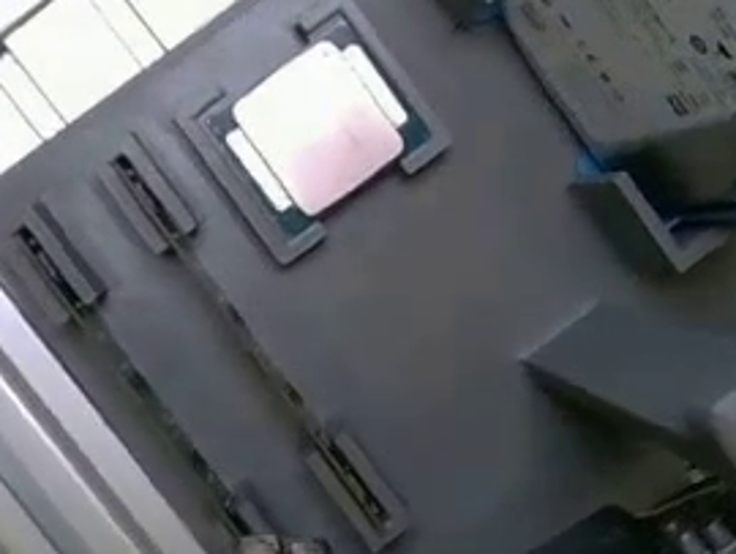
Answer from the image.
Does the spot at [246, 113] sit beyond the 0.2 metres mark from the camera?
yes

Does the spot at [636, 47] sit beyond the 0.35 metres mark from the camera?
no

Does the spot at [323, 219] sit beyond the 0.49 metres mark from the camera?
no

